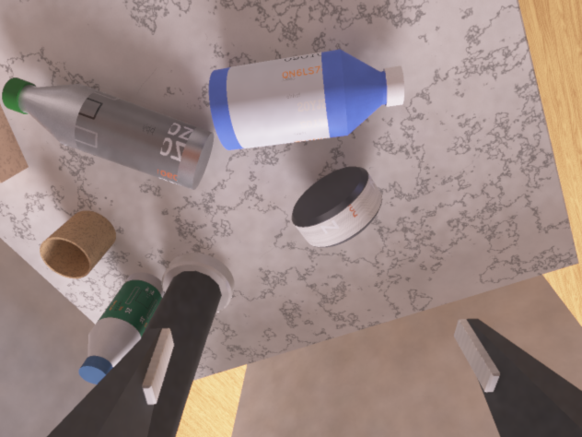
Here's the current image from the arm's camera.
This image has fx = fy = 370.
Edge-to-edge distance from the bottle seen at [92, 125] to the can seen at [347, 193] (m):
0.098
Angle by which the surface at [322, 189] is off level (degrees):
90
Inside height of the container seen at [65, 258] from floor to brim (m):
0.054
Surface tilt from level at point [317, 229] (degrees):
21
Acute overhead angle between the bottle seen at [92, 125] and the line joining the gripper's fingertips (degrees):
20
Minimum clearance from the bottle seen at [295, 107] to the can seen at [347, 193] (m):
0.037
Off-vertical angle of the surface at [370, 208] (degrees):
40
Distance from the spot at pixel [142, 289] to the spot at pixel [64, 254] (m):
0.096
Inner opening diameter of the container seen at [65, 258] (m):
0.053
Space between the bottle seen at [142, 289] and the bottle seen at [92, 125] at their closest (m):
0.167
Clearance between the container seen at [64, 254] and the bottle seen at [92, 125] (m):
0.098
